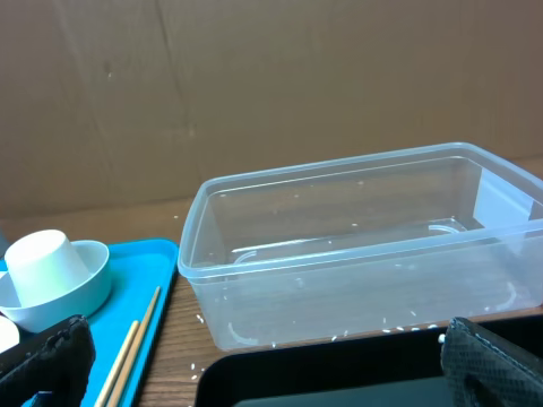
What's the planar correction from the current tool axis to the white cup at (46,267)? left 21.8 centimetres, down 13.7 centimetres
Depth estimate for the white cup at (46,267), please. approximately 36.0 centimetres
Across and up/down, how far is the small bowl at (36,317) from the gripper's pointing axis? left 22.2 centimetres, down 17.6 centimetres
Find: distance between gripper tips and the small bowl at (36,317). approximately 34.7 centimetres
